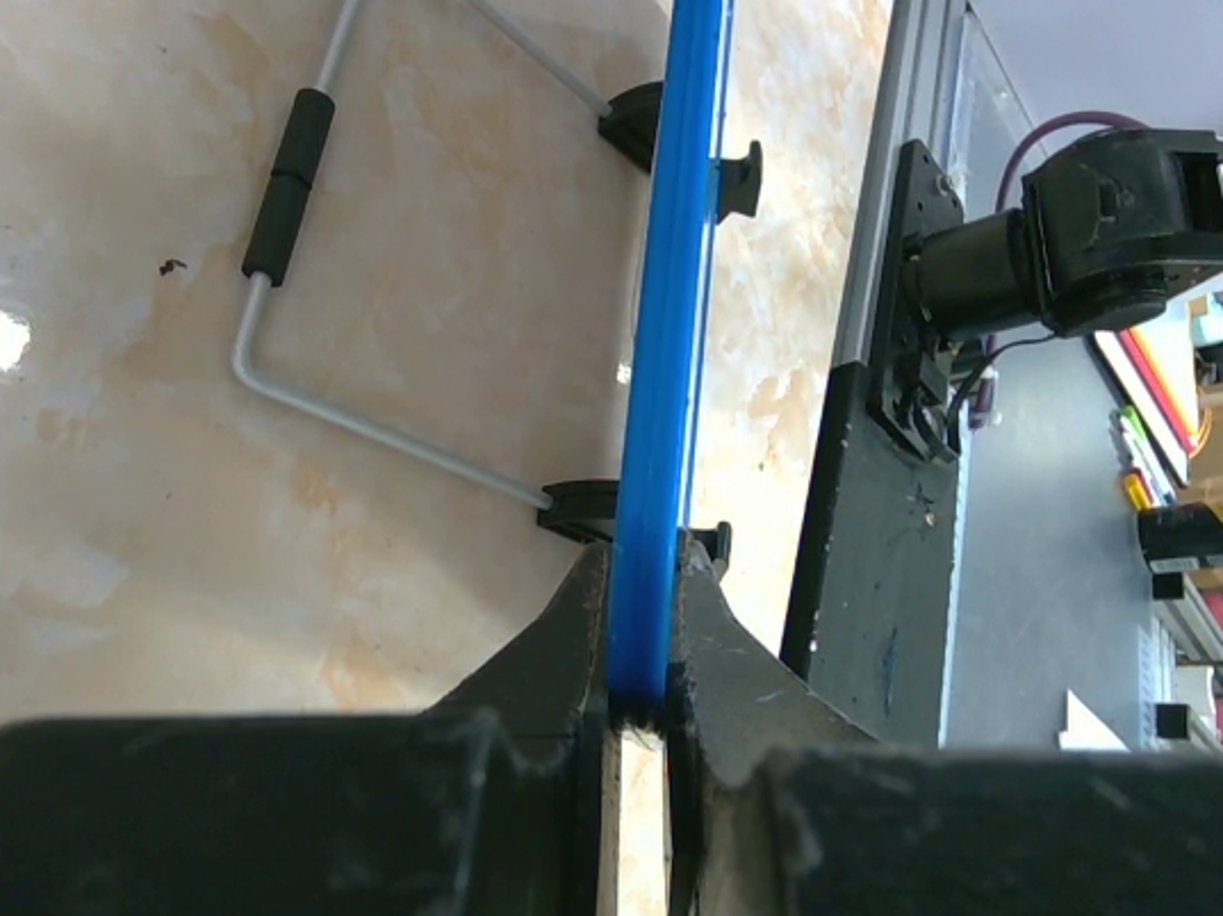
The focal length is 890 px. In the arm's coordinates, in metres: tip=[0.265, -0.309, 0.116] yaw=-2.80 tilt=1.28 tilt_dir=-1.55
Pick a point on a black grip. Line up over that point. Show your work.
Black grip: pixel (306, 135)
Where the gripper would land: (349, 605)
Gap right in the image ≈ -0.028 m
Gap up in the image ≈ 0.112 m
Image right, in the arm's axes = (cos(yaw), sin(yaw)) = (cos(-2.80), sin(-2.80)) = (-0.942, -0.335)
Image up, in the arm's axes = (-sin(yaw), cos(yaw)) = (0.335, -0.942)
Move = gap right × image right + gap up × image up = -0.028 × (-0.942, -0.335) + 0.112 × (0.335, -0.942) = (0.064, -0.096) m
New position = tip + move = (0.265, -0.309) + (0.064, -0.096) = (0.329, -0.405) m
Length of the move = √(0.064² + (-0.096)²) = 0.115 m
Already lined up (within 0.02 m)? 0.115 ≥ 0.02, so no
